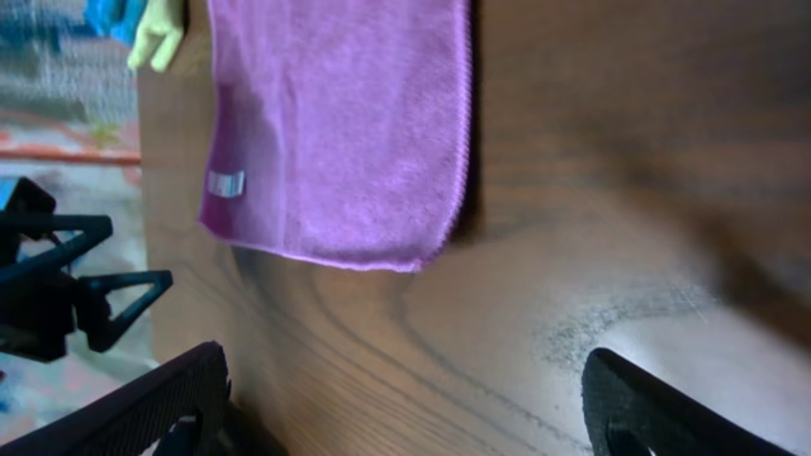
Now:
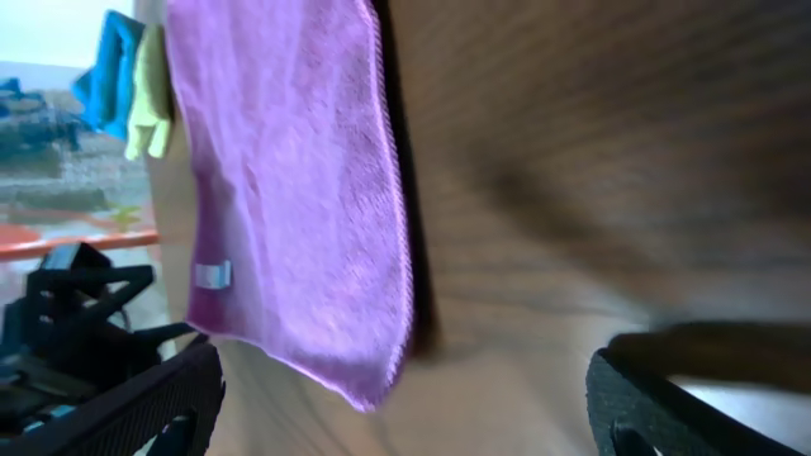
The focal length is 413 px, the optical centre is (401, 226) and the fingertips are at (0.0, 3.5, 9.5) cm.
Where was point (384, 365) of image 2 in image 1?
[427, 241]
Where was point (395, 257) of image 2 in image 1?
[452, 149]
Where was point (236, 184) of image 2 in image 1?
[267, 94]
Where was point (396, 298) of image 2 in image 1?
[446, 185]
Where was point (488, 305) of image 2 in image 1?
[534, 188]
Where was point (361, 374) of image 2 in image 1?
[395, 256]
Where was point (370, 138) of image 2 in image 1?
[446, 43]
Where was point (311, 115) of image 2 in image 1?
[376, 24]
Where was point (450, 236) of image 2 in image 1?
[508, 132]
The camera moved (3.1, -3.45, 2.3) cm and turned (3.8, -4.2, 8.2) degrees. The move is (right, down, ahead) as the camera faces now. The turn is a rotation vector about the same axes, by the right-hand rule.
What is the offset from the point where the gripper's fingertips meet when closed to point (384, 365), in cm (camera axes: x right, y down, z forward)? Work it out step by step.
Match in image 1: (427, 241)
Lens distortion: small
Without the rotation = (427, 241) rotated by (-3.8, 4.2, -8.2) degrees = (462, 263)
Shift in y = 263 - 365 = -102 px
Pixels from centre = 263 - 226 = 37 px
Depth = (focal length × move down - pixels from centre × move ahead) / shift = (413 × (-3.45) - 37 × 2.3) / (-102) = (-1424.85 - 85.1) / (-102) = -1509.95 / (-102) = 14.8 cm
Right of the camera = (x - centre x) × depth / focal length = (384 - 401) × 14.8 / 413 = -0.6 cm
Down from the camera = (y - centre y) × depth / focal length = (365 - 226) × 14.8 / 413 = 5.0 cm
Offset = (right, down, depth) - fingertips = (-0.6, 5.0, 14.8) - (0.0, 3.5, 9.5) = (-0.6, 1.5, 5.3) cm
Would closing now pinch that exact spot? no
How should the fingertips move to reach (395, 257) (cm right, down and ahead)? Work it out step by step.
Match in image 1: (452, 149)
Lens distortion: small
Without the rotation = (452, 149) rotated by (-3.8, 4.2, -8.2) degrees = (473, 168)
Shift in y = 168 - 257 = -89 px
Pixels from centre = 168 - 226 = -58 px
Depth = (focal length × move down - pixels from centre × move ahead) / shift = (413 × (-3.45) - (-58) × 2.3) / (-89) = (-1424.85 - (-133.4)) / (-89) = -1291.45 / (-89) = 14.5 cm
Right of the camera = (x - centre x) × depth / focal length = (395 - 401) × 14.5 / 413 = -0.2 cm
Down from the camera = (y - centre y) × depth / focal length = (257 - 226) × 14.5 / 413 = 1.1 cm
Offset = (right, down, depth) - fingertips = (-0.2, 1.1, 14.5) - (0.0, 3.5, 9.5) = (-0.2, -2.4, 5.0) cm
Would closing now pinch that exact spot? no
